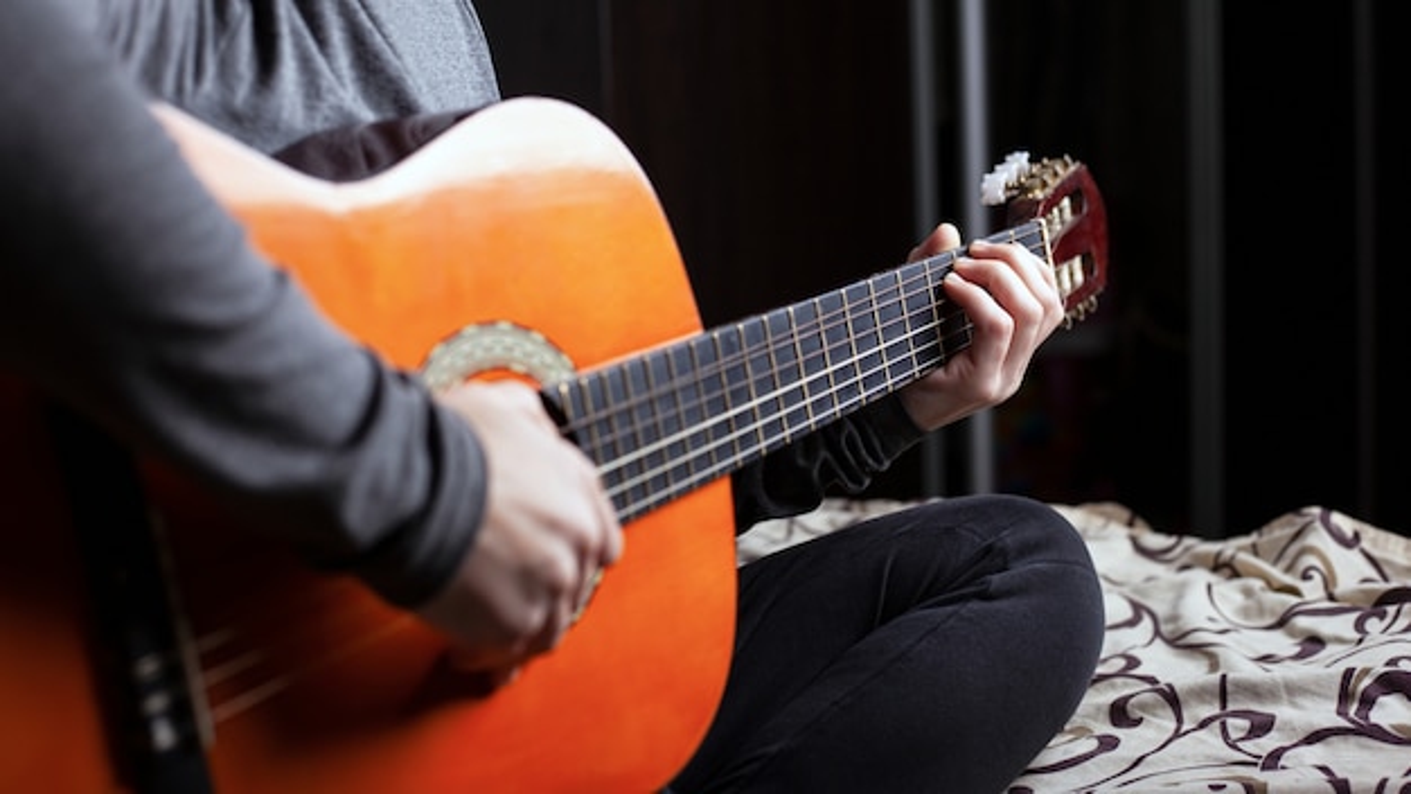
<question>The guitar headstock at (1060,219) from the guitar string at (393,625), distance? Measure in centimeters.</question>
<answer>65.5cm</answer>
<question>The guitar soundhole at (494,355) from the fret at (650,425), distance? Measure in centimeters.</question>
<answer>9.2cm</answer>
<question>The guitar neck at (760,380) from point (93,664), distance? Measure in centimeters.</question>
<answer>40.1cm</answer>
